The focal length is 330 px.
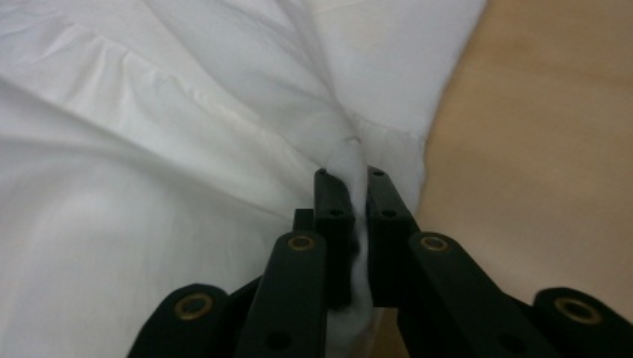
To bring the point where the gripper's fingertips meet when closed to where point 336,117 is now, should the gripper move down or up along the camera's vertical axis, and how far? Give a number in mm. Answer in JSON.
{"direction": "up", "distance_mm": 28}

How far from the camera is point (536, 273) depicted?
0.115 m

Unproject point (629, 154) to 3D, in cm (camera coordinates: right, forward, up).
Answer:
(11.8, 12.1, 0.9)

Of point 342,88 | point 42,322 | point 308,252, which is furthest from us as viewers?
point 342,88

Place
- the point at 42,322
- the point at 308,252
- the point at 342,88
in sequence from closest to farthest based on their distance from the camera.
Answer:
the point at 308,252 < the point at 42,322 < the point at 342,88

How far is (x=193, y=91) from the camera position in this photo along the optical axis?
0.142 metres

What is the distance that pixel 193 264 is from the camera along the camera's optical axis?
106 millimetres

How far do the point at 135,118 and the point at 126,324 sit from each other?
84 mm

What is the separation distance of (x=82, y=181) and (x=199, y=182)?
0.048 m

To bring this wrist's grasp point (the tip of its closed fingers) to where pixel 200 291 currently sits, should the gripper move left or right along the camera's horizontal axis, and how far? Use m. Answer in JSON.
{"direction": "left", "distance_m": 0.030}

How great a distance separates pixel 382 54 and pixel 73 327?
0.488 feet

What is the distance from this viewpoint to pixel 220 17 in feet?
0.535

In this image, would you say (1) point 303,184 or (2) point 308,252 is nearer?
(2) point 308,252

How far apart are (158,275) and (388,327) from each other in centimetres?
7.3

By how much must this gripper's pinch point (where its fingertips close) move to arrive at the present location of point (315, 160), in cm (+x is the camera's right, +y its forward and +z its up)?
(-0.9, 0.0, 1.3)

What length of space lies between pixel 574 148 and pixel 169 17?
195 mm

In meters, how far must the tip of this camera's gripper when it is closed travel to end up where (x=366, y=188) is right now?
0.022

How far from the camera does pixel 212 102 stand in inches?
5.42

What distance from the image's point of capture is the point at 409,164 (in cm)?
11.7

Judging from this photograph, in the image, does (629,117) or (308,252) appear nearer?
(308,252)

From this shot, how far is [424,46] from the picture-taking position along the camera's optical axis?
13.9cm

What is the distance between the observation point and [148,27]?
0.161 m

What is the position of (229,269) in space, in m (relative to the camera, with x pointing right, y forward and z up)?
(-0.028, 0.106, -0.030)

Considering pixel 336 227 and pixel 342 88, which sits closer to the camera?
pixel 336 227

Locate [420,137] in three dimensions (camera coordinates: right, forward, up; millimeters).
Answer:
(39, 120, 15)

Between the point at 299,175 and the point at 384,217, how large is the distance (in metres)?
0.046

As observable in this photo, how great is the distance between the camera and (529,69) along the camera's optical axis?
143 millimetres
